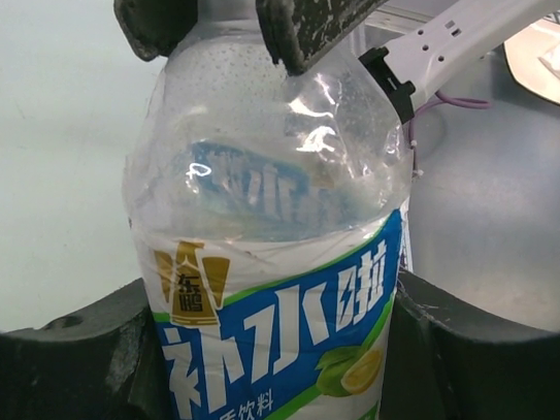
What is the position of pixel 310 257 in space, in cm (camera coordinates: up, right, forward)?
(-0.9, 0.6, 7.8)

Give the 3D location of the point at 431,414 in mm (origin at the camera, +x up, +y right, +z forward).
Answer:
(-38, 28, 75)

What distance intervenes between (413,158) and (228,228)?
515 mm

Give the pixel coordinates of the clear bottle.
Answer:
(265, 260)

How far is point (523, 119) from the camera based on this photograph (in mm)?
637

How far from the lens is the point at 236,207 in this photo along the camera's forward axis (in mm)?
78

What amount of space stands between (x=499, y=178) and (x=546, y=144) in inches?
5.16

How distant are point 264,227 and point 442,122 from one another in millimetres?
586

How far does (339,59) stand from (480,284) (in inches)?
19.01

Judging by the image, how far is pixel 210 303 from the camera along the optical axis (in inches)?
3.12

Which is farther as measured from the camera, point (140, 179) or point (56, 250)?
point (56, 250)

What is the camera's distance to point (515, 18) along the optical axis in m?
0.35

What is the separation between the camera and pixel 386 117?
3.78 inches

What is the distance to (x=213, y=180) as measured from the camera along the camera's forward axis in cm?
7.9

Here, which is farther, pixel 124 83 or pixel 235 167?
pixel 124 83

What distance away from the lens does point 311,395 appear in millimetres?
86

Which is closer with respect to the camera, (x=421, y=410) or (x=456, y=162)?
(x=421, y=410)

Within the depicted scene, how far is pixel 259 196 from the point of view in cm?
7.8
